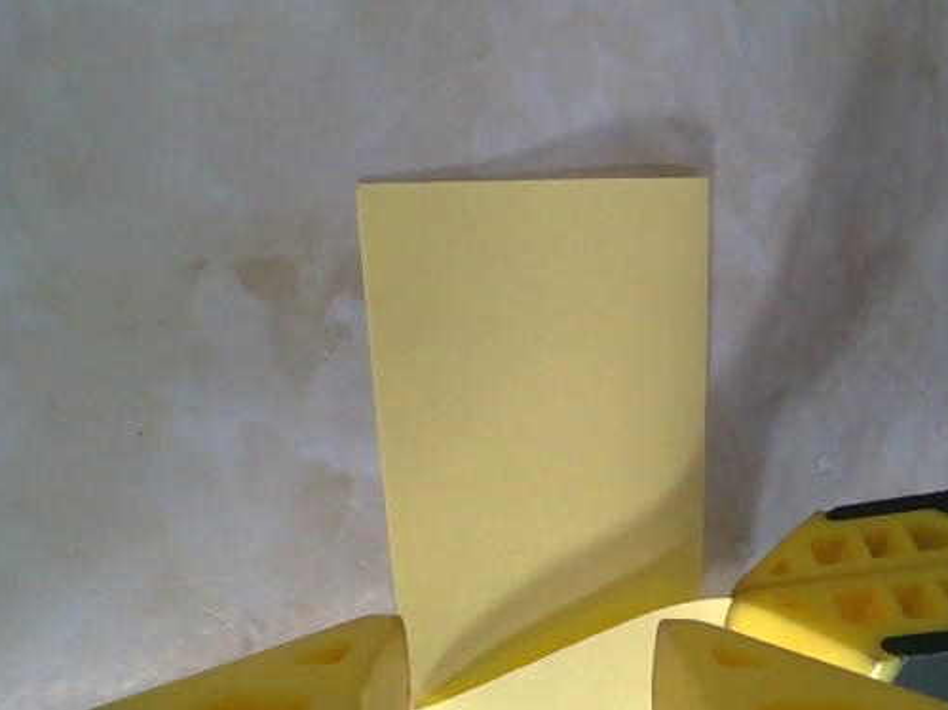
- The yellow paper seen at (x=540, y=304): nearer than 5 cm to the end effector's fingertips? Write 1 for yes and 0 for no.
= 0
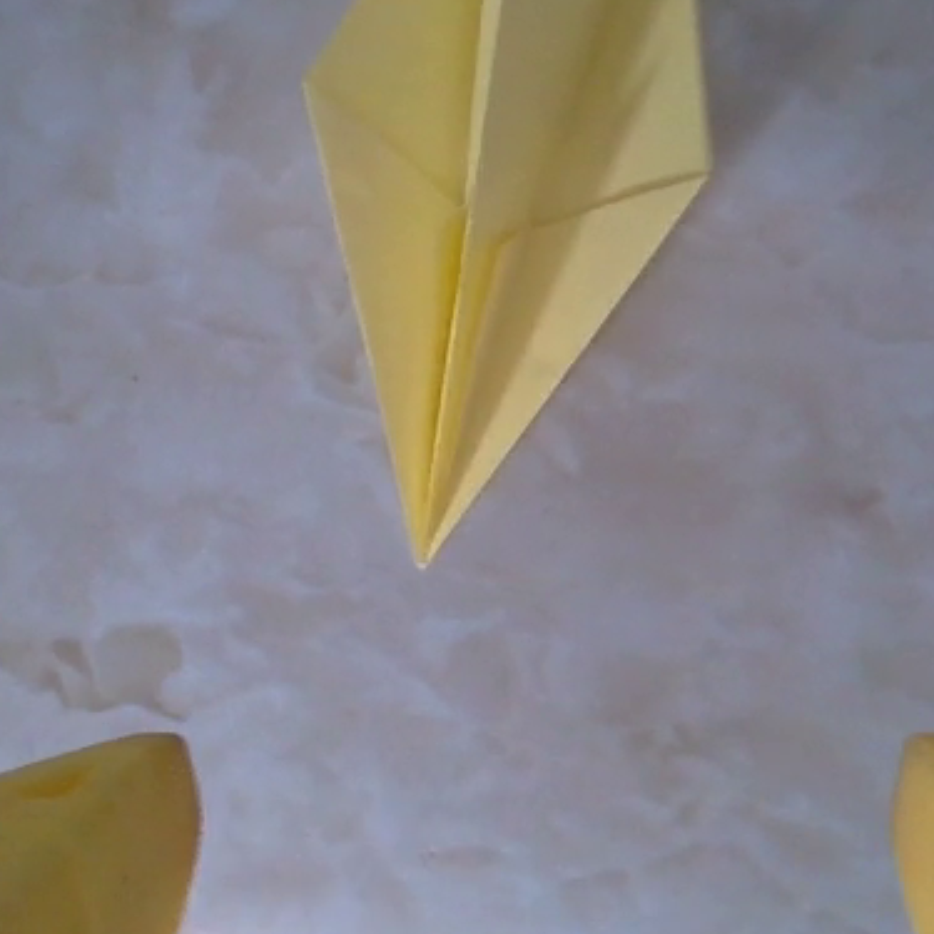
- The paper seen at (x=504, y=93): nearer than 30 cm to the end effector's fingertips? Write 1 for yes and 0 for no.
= 1
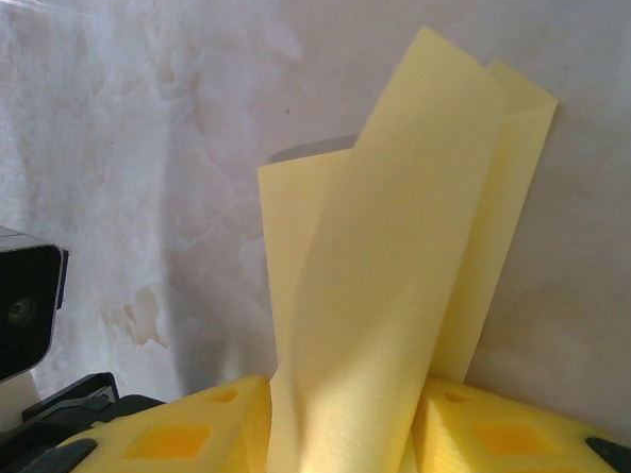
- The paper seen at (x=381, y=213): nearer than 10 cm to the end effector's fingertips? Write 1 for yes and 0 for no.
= 1
